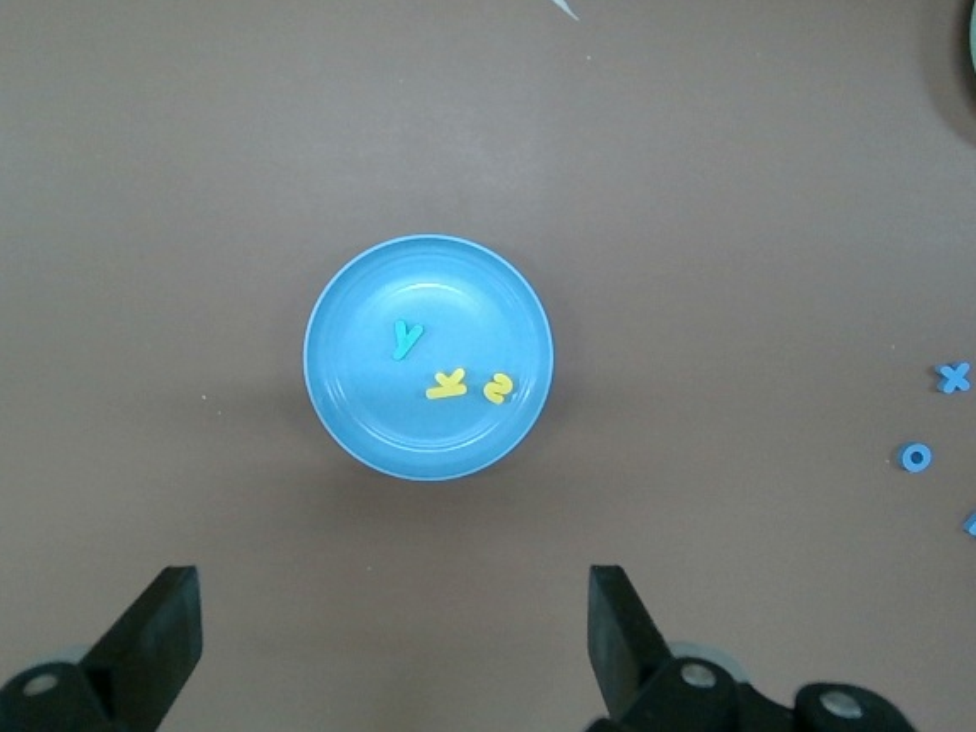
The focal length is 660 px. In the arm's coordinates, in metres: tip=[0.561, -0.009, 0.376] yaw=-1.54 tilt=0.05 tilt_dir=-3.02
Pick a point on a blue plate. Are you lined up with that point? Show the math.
Blue plate: at (426, 337)
Where the gripper would land: (423, 343)
Error right in the picture ≈ 0.002 m
Error up in the picture ≈ 0.005 m
Picture right, in the arm's axes = (cos(yaw), sin(yaw)) = (cos(-1.54), sin(-1.54)) = (0.031, -1.000)
Picture up, in the arm's axes = (-sin(yaw), cos(yaw)) = (1.000, 0.031)
Move = error right * picture right + error up * picture up = 0.002 * (0.031, -1.000) + 0.005 * (1.000, 0.031) = (0.005, -0.002) m
Target = tip + move = (0.561, -0.009) + (0.005, -0.002) = (0.566, -0.011) m
Length of the move = sqrt(0.005^2 + (-0.002)^2) = 0.005 m
Lined up (within 0.02 m)? 0.005 < 0.02, so yes
